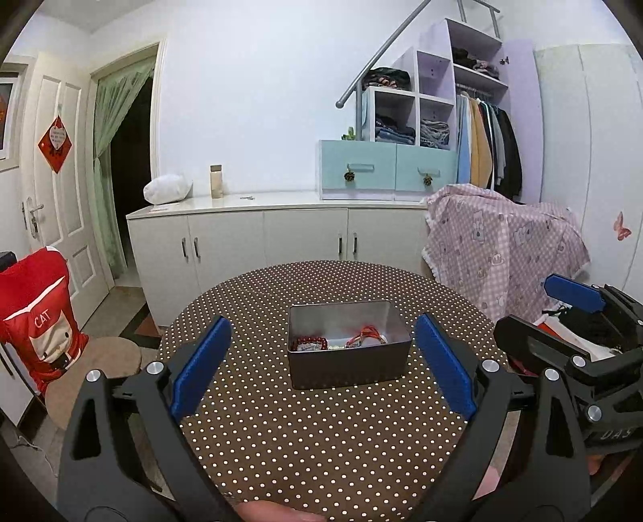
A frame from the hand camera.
From the viewpoint of this photo, the surface at (195, 139) is 51.8 inches away.
For the surface at (380, 377) versus the surface at (444, 214), the deeper object is the surface at (444, 214).
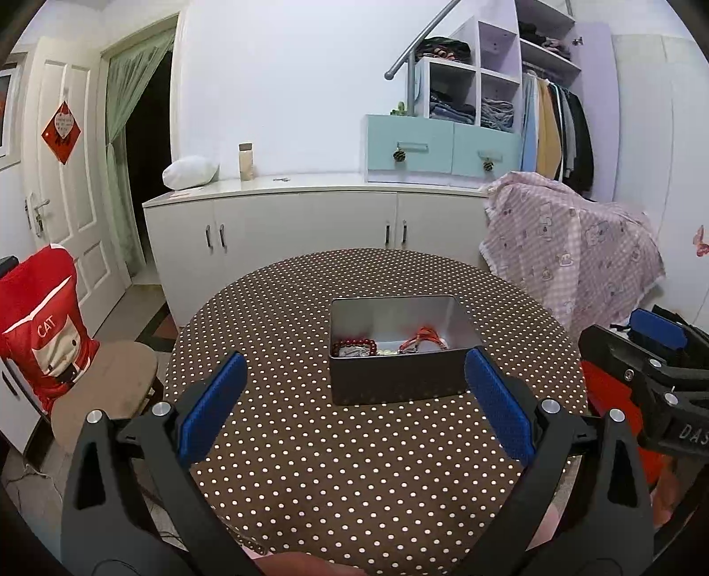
From the viewpoint of this photo, the surface at (415, 369) is 9.0 inches away.
For the surface at (567, 370) versus the surface at (496, 184), the deeper object is the surface at (496, 184).
